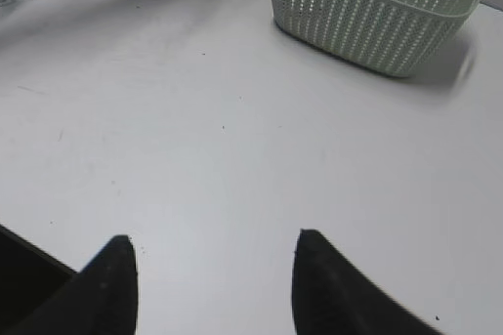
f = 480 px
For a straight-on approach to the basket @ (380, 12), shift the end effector 15.6 centimetres right and 2.2 centimetres up.
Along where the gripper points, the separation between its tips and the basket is 36.2 centimetres.
